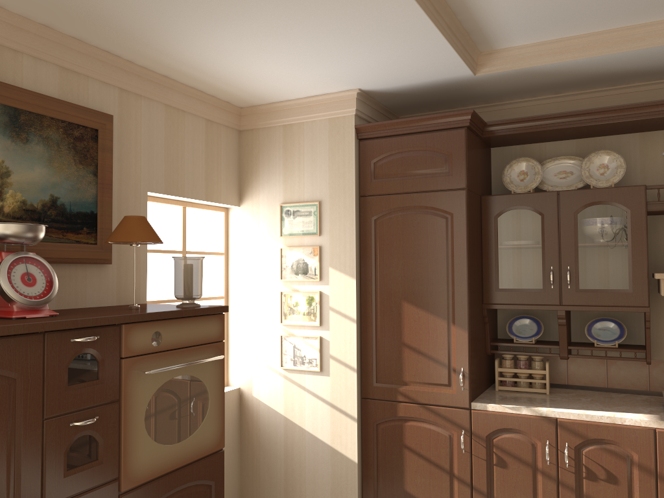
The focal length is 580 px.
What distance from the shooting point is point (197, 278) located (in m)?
2.51

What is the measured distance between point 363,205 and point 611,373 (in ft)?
5.37

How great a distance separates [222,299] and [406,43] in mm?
1872

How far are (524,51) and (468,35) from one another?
35 centimetres

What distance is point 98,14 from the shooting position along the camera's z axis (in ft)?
7.31

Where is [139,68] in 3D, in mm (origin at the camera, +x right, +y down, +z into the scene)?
(-930, -874, 2782)

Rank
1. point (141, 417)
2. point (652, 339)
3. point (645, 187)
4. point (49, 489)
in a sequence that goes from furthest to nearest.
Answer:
point (652, 339)
point (645, 187)
point (141, 417)
point (49, 489)

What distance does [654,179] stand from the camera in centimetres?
308

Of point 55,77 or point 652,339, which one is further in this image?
point 652,339

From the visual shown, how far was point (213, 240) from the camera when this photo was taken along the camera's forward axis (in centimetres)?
362

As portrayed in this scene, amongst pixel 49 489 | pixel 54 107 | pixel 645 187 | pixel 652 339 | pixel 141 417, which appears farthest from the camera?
pixel 652 339

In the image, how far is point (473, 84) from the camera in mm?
3095

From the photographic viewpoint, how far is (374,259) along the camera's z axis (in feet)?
10.4

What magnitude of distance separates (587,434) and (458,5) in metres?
1.99

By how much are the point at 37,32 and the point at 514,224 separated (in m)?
2.43

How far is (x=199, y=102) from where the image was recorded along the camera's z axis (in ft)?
10.5

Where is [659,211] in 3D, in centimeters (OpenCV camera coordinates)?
(162, -19, 284)

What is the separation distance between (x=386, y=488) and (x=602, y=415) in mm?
1174

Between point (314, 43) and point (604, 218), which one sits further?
point (604, 218)

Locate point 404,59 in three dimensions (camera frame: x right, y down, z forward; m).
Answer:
(0.35, -0.90, 2.72)

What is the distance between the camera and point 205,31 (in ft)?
7.84

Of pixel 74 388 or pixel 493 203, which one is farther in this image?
pixel 493 203

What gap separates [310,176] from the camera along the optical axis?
332cm
